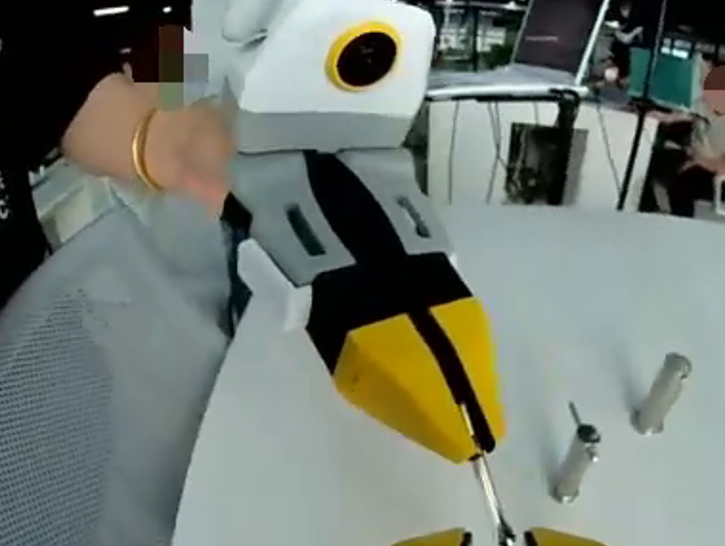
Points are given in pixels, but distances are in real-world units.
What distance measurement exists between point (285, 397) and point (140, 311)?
0.15 metres

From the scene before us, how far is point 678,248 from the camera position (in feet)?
1.43

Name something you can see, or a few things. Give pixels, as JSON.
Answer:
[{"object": "thin cotter pin", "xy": [490, 493]}]

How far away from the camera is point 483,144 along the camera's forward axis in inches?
75.83

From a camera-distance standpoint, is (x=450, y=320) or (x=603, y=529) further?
(x=603, y=529)

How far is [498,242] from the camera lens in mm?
469

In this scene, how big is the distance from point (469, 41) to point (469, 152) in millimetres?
2783

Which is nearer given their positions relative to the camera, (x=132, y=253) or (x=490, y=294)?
(x=132, y=253)

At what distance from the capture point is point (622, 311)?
333 millimetres

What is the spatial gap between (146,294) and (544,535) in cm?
34.2

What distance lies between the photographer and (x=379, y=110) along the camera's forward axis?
0.501ft

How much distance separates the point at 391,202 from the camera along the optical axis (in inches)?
6.19

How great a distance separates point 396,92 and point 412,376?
0.351ft

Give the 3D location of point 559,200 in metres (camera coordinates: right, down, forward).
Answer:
(0.442, -0.184, 0.853)

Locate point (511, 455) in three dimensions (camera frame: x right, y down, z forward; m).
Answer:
(0.092, 0.116, 0.227)

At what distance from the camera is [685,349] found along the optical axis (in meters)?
0.28

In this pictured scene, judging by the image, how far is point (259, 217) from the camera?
13.1 cm

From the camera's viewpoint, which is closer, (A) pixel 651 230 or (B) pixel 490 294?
(B) pixel 490 294
